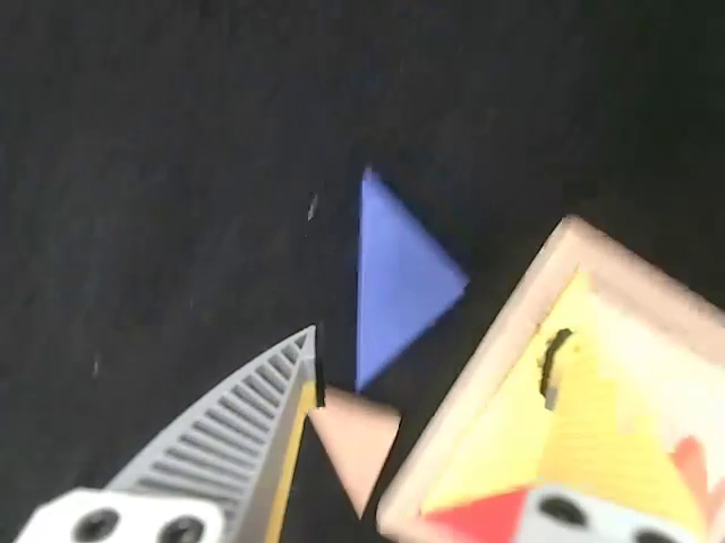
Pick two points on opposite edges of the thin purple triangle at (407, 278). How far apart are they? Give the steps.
Physical span ≈ 3.9 cm
Edges: (357, 278), (468, 280)
Span in pixels = √((468 − 357)² + (280 − 278)²) = 111 px
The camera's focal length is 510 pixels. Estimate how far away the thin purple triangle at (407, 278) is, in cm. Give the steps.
Distance = focal length × physical span ÷ span in pixels = 510 × 3.9 ÷ 111 = 17.9 cm
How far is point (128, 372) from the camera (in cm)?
18.0
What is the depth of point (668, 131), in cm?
17.0
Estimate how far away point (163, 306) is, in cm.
17.5
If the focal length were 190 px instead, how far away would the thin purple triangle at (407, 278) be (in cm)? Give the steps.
Distance = focal length × physical span ÷ span in pixels = 190 × 3.9 ÷ 111 = 6.7 cm
